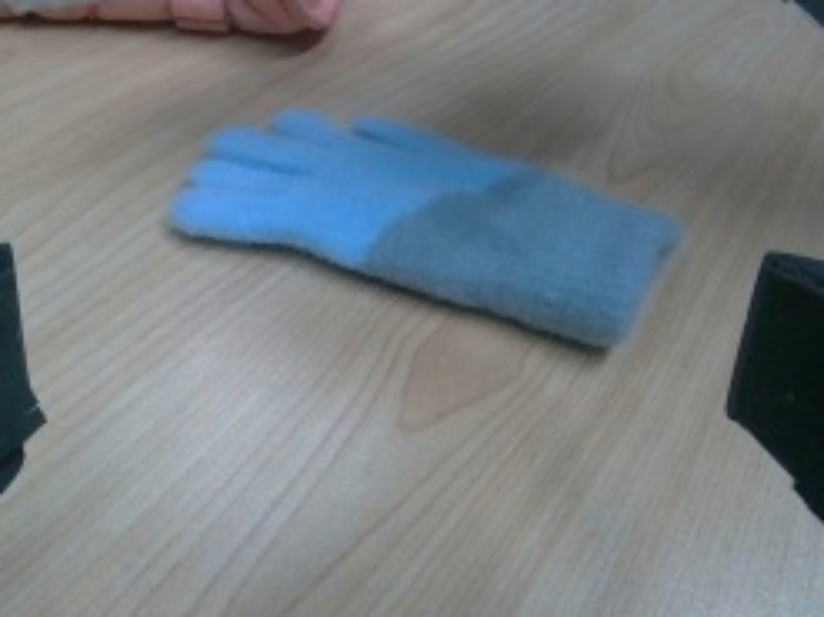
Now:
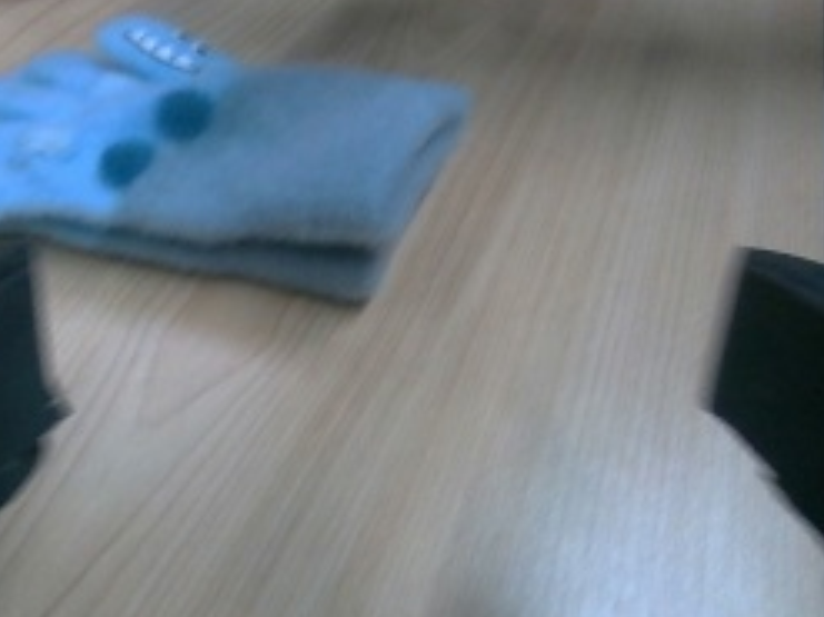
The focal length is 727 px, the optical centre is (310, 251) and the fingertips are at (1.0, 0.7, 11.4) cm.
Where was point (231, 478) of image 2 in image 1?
[489, 488]
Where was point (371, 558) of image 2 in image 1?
[632, 586]
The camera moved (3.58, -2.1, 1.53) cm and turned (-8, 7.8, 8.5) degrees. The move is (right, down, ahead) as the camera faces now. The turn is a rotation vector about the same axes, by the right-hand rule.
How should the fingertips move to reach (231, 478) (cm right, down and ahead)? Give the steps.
Match in image 1: (489, 488)
Lens distortion: small
Without the rotation = (489, 488) rotated by (8, -7.8, -8.5) degrees = (407, 356)
Shift in x = 407 − 231 = 176 px
Pixels from centre = 407 − 310 = 97 px
Depth = (focal length × move right − pixels from centre × move ahead) ÷ shift = (727 × 3.58 − 97 × 1.53) ÷ 176 = (2602.66 − 148.41) ÷ 176 = 2454.25 ÷ 176 = 13.9 cm
Right of the camera = (x − centre x) × depth ÷ focal length = (231 − 310) × 13.9 ÷ 727 = -1.5 cm
Down from the camera = (y − centre y) × depth ÷ focal length = (478 − 251) × 13.9 ÷ 727 = 4.3 cm
Offset = (right, down, depth) − fingertips = (-1.5, 4.3, 13.9) − (1.0, 0.7, 11.4) = (-2.5, 3.6, 2.5) cm
Between the fingers? no
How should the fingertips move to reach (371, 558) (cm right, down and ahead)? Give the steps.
Match in image 1: (632, 586)
Lens distortion: small
Without the rotation = (632, 586) rotated by (8, -7.8, -8.5) degrees = (542, 418)
Shift in x = 542 − 371 = 171 px
Pixels from centre = 542 − 310 = 232 px
Depth = (focal length × move right − pixels from centre × move ahead) ÷ shift = (727 × 3.58 − 232 × 1.53) ÷ 171 = (2602.66 − 354.96) ÷ 171 = 2247.7 ÷ 171 = 13.1 cm
Right of the camera = (x − centre x) × depth ÷ focal length = (371 − 310) × 13.1 ÷ 727 = 1.1 cm
Down from the camera = (y − centre y) × depth ÷ focal length = (558 − 251) × 13.1 ÷ 727 = 5.5 cm
Offset = (right, down, depth) − fingertips = (1.1, 5.5, 13.1) − (1.0, 0.7, 11.4) = (0.1, 4.8, 1.7) cm
Between the fingers? no
